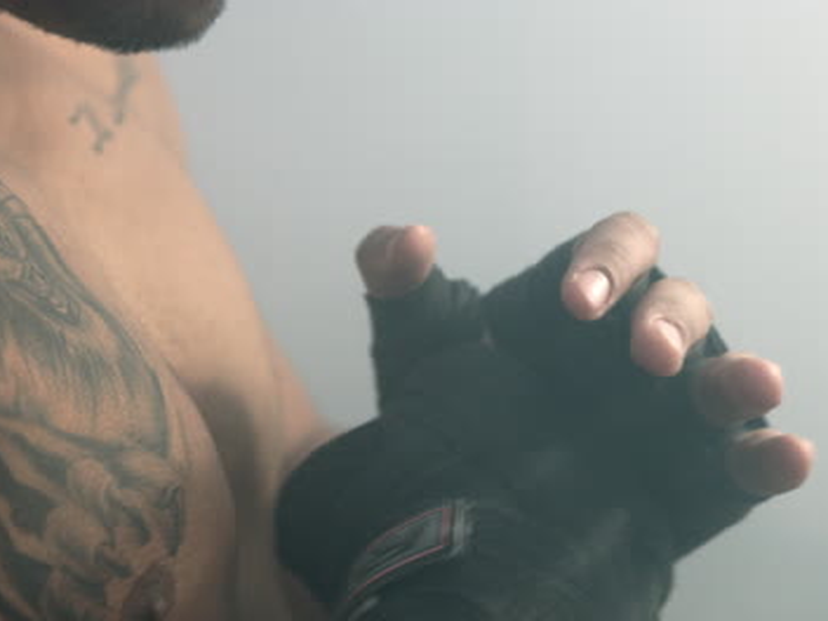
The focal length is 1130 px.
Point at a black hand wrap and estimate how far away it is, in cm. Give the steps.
Position in the image: (624, 394)
Opposite edges: (518, 276), (739, 518)
Size in pixels = √((739 − 518)² + (518 − 276)²) = 328 px
Actual size ≈ 10.0 cm
Distance from the camera = focal length × actual size ÷ size in pixels = 1130 × 10.0 ÷ 328 = 34.5 cm
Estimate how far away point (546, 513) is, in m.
0.326
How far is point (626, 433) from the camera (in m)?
0.344
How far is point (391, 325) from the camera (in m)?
0.386
